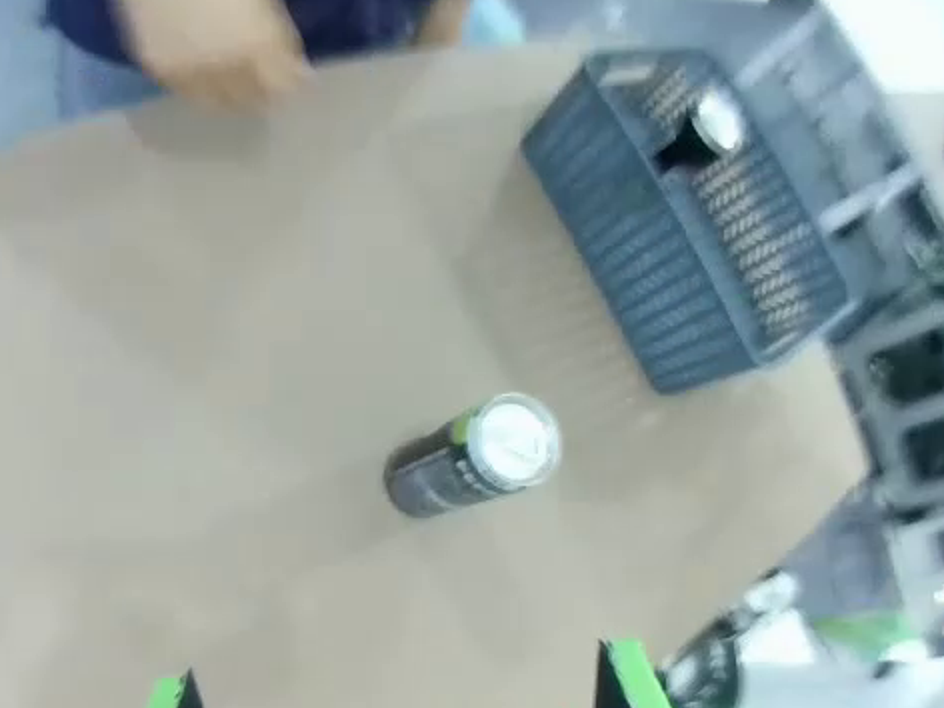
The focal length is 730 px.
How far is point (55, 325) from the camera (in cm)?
45.4
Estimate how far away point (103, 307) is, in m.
0.468
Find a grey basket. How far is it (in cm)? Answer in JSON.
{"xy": [733, 273], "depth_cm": 69.3}
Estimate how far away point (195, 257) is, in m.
0.499
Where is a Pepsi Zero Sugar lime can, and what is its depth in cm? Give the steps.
Location: (501, 447)
Edges: (457, 417), (487, 498)
Span in pixels = √((487 - 457)² + (498 - 417)²) = 86 px
True span ≈ 5.1 cm
Depth = focal length · true span / span in pixels = 730 · 5.1 / 86 = 43.3 cm
